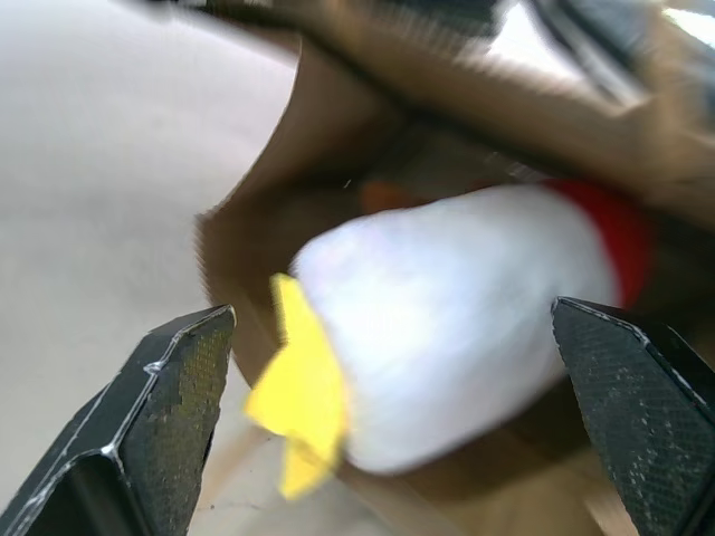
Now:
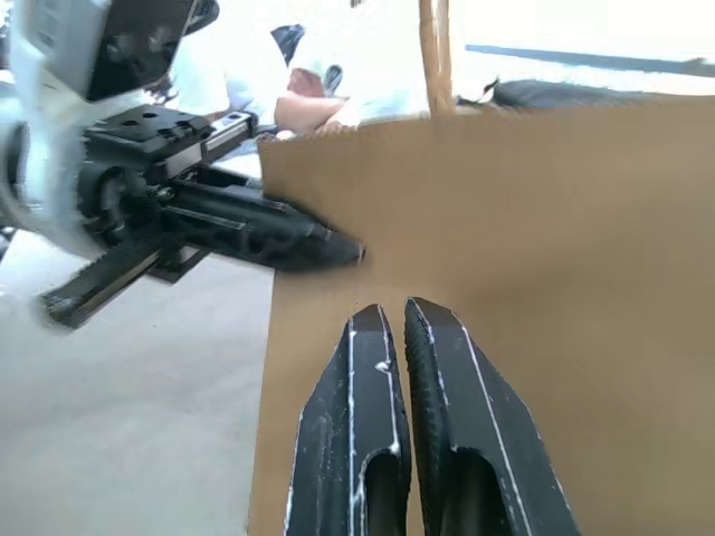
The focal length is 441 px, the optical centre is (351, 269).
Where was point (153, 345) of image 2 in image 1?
[70, 154]
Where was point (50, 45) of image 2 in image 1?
out of view
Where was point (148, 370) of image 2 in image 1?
[55, 179]
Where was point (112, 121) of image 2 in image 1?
out of view
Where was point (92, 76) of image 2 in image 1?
out of view
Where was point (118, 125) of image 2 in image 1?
out of view
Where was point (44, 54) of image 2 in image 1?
out of view
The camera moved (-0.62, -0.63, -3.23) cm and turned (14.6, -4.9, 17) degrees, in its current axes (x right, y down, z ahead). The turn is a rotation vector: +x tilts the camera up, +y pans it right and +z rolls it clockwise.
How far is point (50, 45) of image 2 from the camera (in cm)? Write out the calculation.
Match in image 1: out of view, so can't triangulate
Depth ≈ 12.5 cm
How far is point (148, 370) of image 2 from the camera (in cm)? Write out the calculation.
Match in image 1: (55, 179)
Lens distortion: small
With the camera's turn undone = (55, 179) rotated by (-14.6, 4.9, -17) degrees = (109, 373)
Parallax in x = 109 - 148 = -39 px
Pixels from centre = 109 - 351 = -242 px
Depth = (focal length × move right - pixels from centre × move ahead) / parallax = (441 × (-0.62) - (-242) × (-3.23)) / (-39) = (-273.42 - 781.66) / (-39) = -1055.08 / (-39) = 27.1 cm
